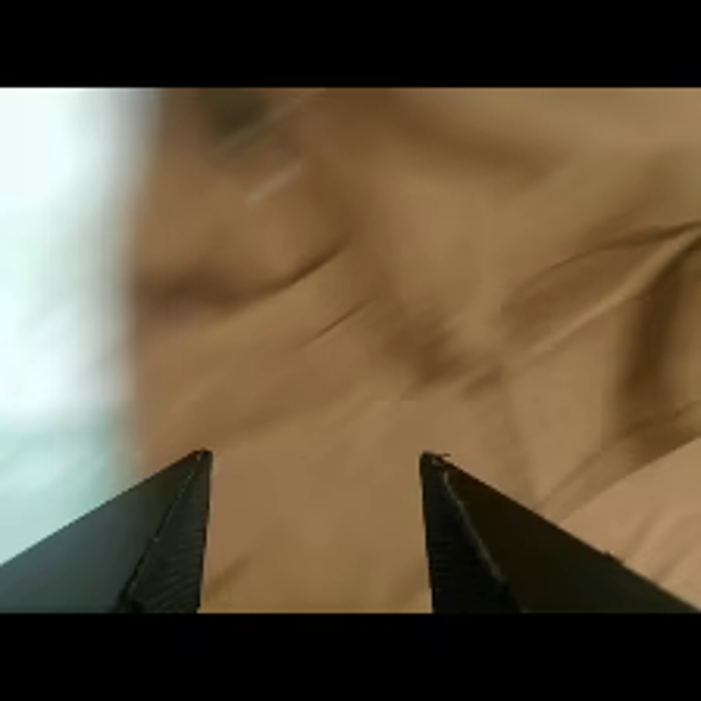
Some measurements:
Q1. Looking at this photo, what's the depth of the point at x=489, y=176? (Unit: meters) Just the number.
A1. 0.312

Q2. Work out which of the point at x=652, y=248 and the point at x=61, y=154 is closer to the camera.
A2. point at x=61, y=154

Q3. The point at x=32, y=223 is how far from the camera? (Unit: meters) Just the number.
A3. 0.222

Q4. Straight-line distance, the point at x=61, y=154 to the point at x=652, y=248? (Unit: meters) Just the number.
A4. 0.292

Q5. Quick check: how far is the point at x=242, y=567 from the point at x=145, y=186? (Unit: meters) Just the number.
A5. 0.154

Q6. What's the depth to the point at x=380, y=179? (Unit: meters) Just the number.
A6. 0.284

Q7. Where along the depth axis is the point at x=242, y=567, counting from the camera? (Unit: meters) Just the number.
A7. 0.301

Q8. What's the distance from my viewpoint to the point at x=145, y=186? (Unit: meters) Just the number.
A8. 0.237

